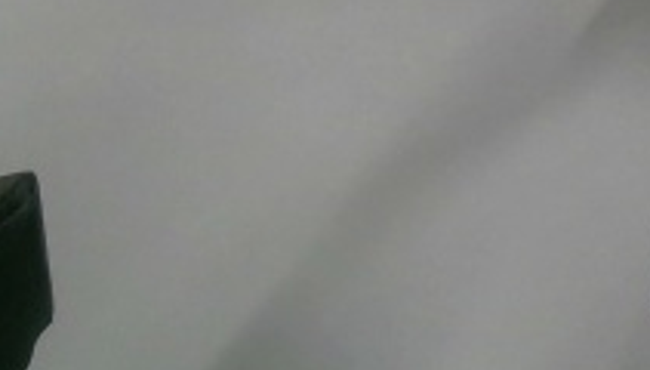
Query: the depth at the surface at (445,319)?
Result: Around 0.170 meters.
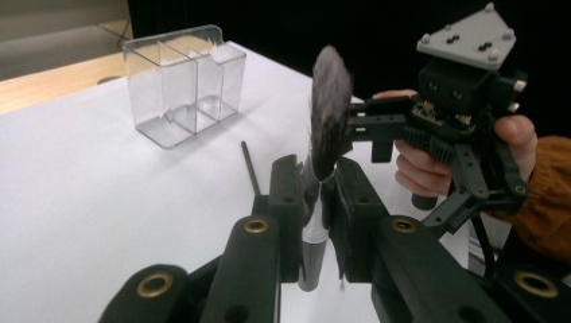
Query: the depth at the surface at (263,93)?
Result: Around 0.465 meters.
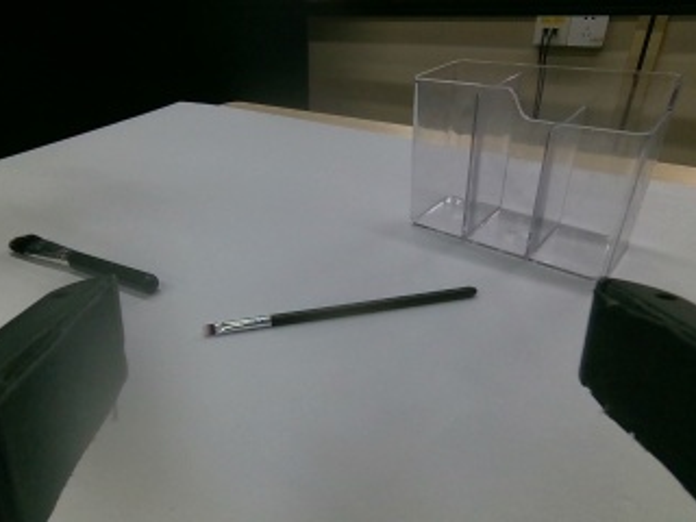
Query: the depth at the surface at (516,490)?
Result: Around 0.174 meters.
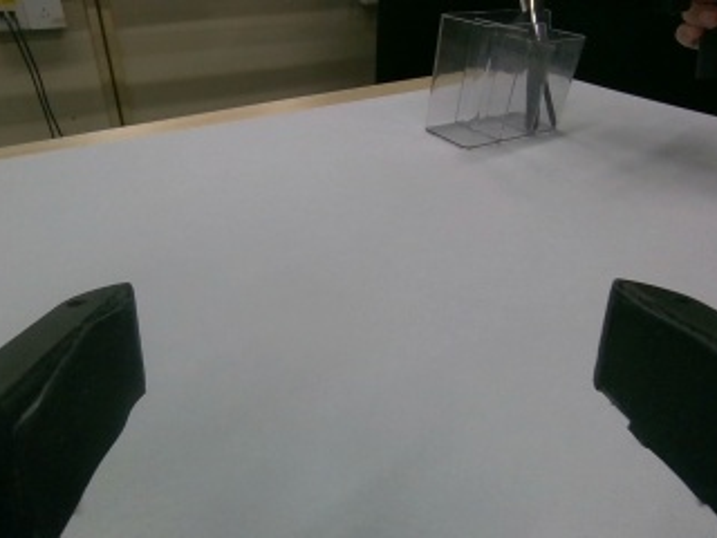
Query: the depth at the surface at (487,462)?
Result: Around 0.187 meters.
